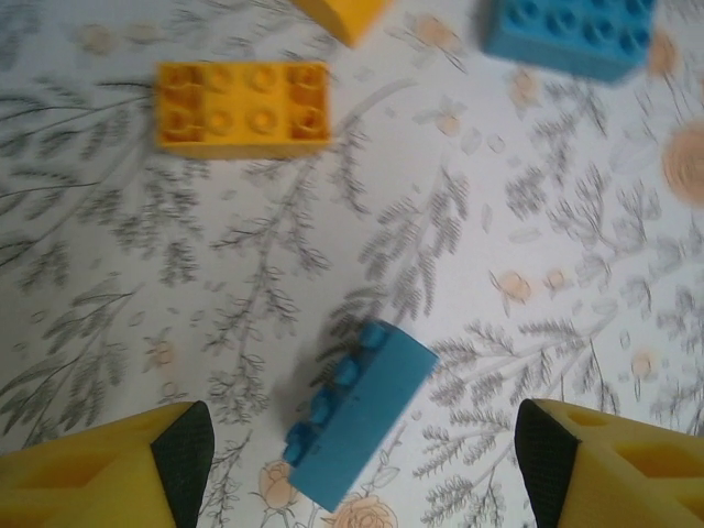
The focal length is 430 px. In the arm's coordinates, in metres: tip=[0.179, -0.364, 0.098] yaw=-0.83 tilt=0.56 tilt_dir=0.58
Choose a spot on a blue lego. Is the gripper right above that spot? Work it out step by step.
Blue lego: at (358, 425)
Going straight down, the gripper lands at: (347, 380)
Offset right in the image ~ 0.004 m
Offset up in the image ~ -0.015 m
Image right, in the arm's axes = (cos(yaw), sin(yaw)) = (cos(-0.83), sin(-0.83)) = (0.675, -0.738)
Image up, in the arm's axes = (-sin(yaw), cos(yaw)) = (0.738, 0.675)
Move = offset right * image right + offset up * image up = 0.004 * (0.675, -0.738) + (-0.015) * (0.738, 0.675) = (-0.008, -0.013) m
Goal = tip + move = (0.179, -0.364) + (-0.008, -0.013) = (0.171, -0.377) m
Length of the move = sqrt((-0.008)**2 + (-0.013)**2) = 0.015 m
Lined up (within 0.02 m)? 0.015 < 0.02, so yes
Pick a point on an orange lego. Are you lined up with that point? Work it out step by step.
Orange lego: at (241, 108)
Going straight down, the gripper lands at: (347, 380)
Offset right in the image ~ -0.037 m
Offset up in the image ~ 0.099 m
Image right, in the arm's axes = (cos(yaw), sin(yaw)) = (cos(-0.83), sin(-0.83)) = (0.675, -0.738)
Image up, in the arm's axes = (-sin(yaw), cos(yaw)) = (0.738, 0.675)
Move = offset right * image right + offset up * image up = -0.037 * (0.675, -0.738) + 0.099 * (0.738, 0.675) = (0.048, 0.094) m
Goal = tip + move = (0.179, -0.364) + (0.048, 0.094) = (0.227, -0.270) m
Length of the move = sqrt(0.048**2 + 0.094**2) = 0.106 m
Lined up (within 0.02 m)? 0.106 >= 0.02, so no
